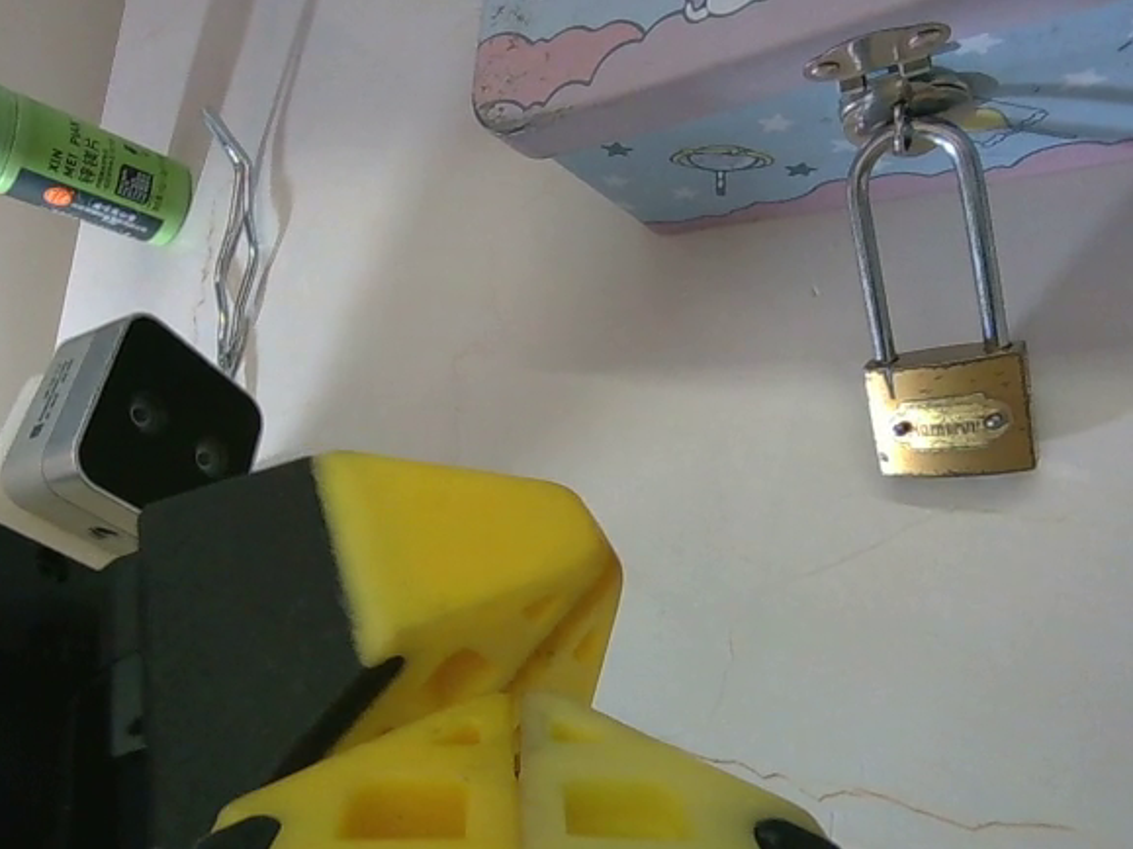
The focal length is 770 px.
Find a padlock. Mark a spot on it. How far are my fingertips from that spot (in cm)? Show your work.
Where the fingertips would meet: pixel (517, 737), depth: about 9.4 cm
Padlock: pixel (951, 411), depth: about 15.7 cm
Forward = object depth - fingertip depth = 15.7 - 9.4 = 6.3 cm
Right of the fingertips: about 9.0 cm
Down from the fingertips: about -4.4 cm
Straight-line distance = sqrt(forward^2 + right^2 + down^2) = sqrt(6.3^2 + 9.0^2 + (-4.4)^2) = 11.8 cm
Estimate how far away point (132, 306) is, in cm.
46.7
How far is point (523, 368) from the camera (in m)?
0.257
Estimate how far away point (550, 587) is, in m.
0.100
